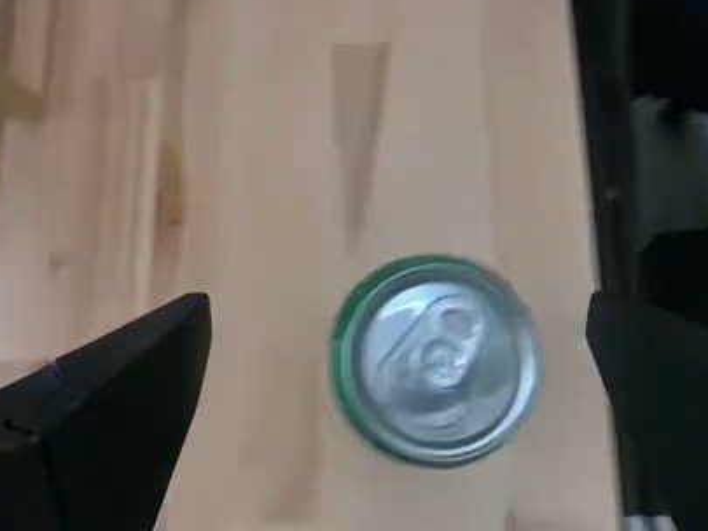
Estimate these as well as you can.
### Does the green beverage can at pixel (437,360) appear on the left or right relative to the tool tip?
Right, no doubt.

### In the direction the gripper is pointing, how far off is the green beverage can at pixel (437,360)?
The green beverage can at pixel (437,360) is 4.2cm ahead.

